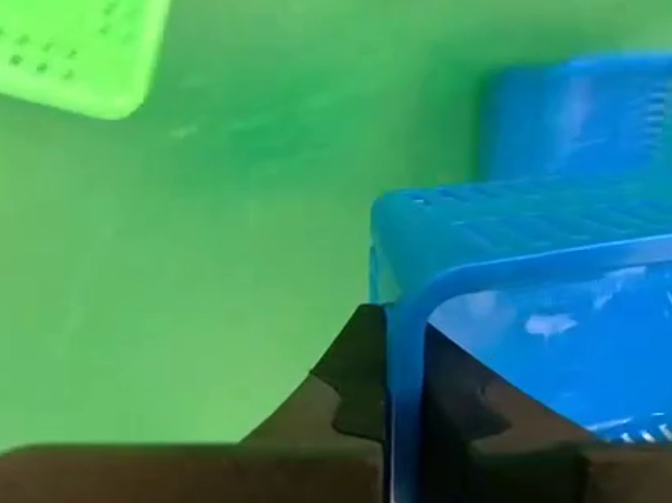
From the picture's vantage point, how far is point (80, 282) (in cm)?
22.2

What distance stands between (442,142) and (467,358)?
8.28 inches

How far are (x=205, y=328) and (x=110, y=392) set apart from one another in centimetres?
5.1

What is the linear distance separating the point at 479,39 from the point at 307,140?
0.100 metres

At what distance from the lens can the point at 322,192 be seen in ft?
0.836

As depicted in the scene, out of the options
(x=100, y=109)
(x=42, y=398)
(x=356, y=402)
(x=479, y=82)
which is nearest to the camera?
(x=356, y=402)

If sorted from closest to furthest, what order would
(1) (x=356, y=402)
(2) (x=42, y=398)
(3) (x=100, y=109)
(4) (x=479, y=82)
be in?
(1) (x=356, y=402) < (3) (x=100, y=109) < (2) (x=42, y=398) < (4) (x=479, y=82)

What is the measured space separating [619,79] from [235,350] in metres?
0.224

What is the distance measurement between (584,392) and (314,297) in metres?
0.144

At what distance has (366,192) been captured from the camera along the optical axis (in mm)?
266

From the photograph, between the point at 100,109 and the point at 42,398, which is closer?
the point at 100,109

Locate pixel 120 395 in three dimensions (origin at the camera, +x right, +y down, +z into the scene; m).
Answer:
(-0.100, 0.067, 0.252)

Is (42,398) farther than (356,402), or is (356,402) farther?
(42,398)

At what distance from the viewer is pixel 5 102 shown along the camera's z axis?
0.604ft

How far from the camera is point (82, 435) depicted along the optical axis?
0.252 meters

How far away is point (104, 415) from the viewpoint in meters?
0.252

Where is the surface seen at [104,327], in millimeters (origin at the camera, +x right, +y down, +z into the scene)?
(-101, 33, 235)

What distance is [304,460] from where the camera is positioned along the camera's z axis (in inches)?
1.39

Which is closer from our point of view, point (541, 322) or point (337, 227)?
point (541, 322)

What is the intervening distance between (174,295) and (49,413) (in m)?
0.076

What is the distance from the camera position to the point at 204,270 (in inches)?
9.64

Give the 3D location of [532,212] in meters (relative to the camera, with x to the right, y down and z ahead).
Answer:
(0.034, -0.007, 0.092)

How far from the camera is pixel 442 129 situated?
271mm
